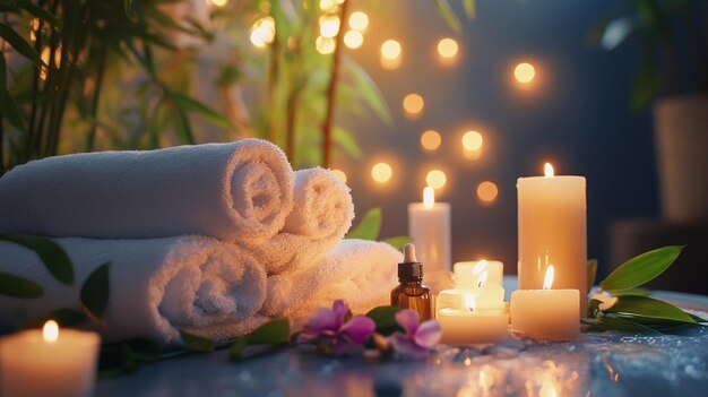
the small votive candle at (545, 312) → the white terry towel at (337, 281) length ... 0.7 ft
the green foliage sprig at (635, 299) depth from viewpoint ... 4.2 ft
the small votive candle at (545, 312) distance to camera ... 3.9 ft
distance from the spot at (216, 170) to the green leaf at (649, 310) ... 1.5 ft
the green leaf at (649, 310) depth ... 4.1 ft
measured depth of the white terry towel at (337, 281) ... 4.2 ft
